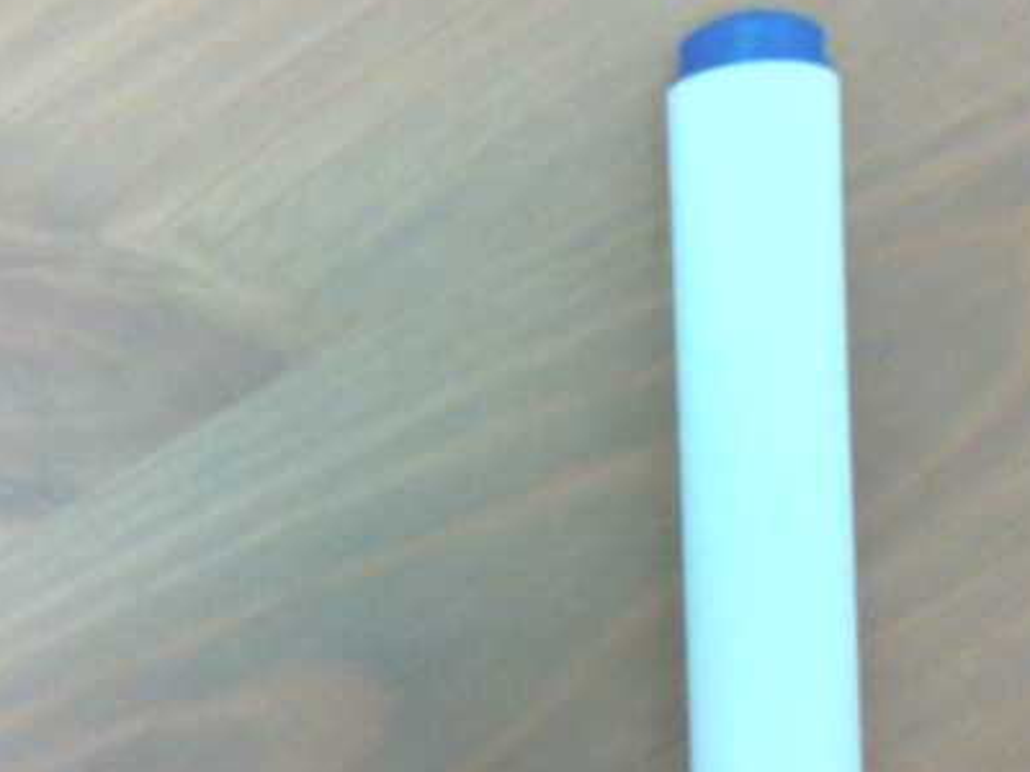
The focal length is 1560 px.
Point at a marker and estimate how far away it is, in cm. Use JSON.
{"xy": [755, 171], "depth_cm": 13.7}
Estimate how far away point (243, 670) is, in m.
0.146
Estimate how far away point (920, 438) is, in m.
0.148
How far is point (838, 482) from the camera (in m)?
0.135
